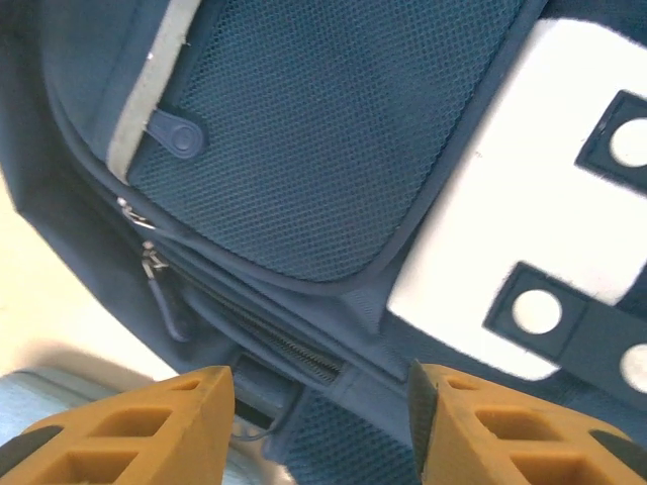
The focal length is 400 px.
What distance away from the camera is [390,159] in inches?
5.18

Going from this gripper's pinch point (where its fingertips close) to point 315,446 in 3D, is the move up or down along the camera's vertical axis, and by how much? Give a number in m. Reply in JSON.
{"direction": "down", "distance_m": 0.052}

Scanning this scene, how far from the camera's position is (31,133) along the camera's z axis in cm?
15.5

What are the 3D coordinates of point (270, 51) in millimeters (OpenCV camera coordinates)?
(-17, -65, 136)

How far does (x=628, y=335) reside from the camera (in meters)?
0.12

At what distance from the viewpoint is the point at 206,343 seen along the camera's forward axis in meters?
0.17

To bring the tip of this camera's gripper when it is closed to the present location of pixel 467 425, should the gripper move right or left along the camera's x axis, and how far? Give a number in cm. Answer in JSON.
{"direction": "right", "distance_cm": 2.3}

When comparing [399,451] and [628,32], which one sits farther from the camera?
[399,451]

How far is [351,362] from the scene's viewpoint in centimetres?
15.0

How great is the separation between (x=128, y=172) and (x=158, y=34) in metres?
0.05

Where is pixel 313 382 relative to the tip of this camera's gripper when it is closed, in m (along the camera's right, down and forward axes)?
(-0.004, 0.023, 0.064)

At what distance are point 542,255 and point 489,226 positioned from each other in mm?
19

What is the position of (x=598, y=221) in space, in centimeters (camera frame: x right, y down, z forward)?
(8.6, -0.6, 12.2)

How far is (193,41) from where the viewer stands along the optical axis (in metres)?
0.14

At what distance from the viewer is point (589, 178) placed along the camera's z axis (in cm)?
12.1

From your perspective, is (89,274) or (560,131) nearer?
(560,131)

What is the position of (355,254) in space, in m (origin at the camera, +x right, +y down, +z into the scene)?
(0.012, 0.005, 0.137)

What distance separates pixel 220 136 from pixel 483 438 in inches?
4.79

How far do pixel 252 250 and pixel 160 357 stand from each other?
2.69 inches

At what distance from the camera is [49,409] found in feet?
0.64

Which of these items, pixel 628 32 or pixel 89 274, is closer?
pixel 628 32

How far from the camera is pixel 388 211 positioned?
133 millimetres

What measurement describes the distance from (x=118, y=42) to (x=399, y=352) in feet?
0.50

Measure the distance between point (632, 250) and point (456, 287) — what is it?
5.3 centimetres

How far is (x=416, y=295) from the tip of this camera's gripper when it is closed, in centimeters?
5.5
